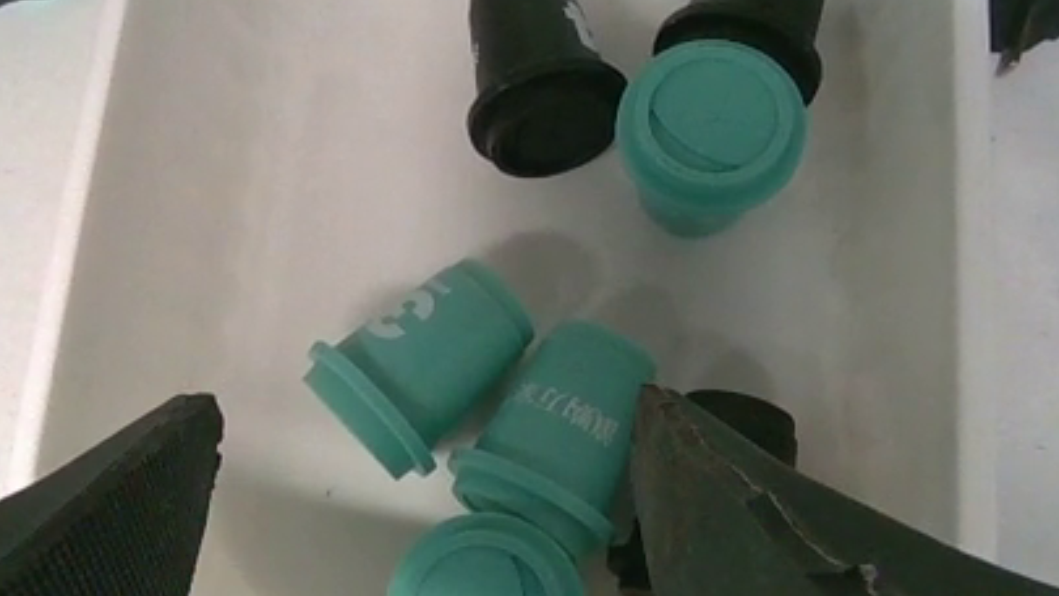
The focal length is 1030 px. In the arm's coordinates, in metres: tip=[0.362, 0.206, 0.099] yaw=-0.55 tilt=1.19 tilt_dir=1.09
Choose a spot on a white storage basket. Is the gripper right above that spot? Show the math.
White storage basket: at (220, 58)
Spot straight below the gripper: (448, 476)
Offset right in the picture ≈ -0.053 m
Offset up in the picture ≈ 0.100 m
Picture right, in the arm's axes = (cos(yaw), sin(yaw)) = (cos(-0.55), sin(-0.55)) = (0.853, -0.523)
Picture up, in the arm's axes = (-sin(yaw), cos(yaw)) = (0.523, 0.853)
Move = offset right * picture right + offset up * picture up = -0.053 * (0.853, -0.523) + 0.100 * (0.523, 0.853) = (0.007, 0.113) m
Target = tip + move = (0.362, 0.206) + (0.007, 0.113) = (0.369, 0.319) m
Distance to move = sqrt(0.007^2 + 0.113^2) = 0.113 m
Lined up (within 0.02 m)? 0.113 >= 0.02, so no
